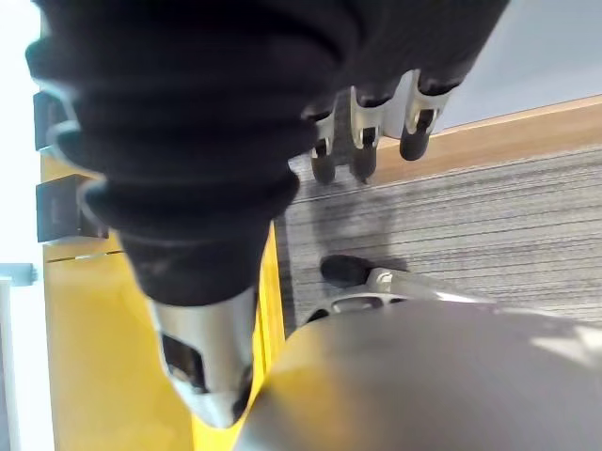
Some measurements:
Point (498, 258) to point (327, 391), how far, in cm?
57.6 centimeters
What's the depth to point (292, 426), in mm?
86 millimeters
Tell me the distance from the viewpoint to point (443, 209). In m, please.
0.562 meters
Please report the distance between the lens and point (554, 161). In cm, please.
52.2 centimeters
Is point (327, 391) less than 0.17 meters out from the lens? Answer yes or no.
yes
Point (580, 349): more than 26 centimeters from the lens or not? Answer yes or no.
no
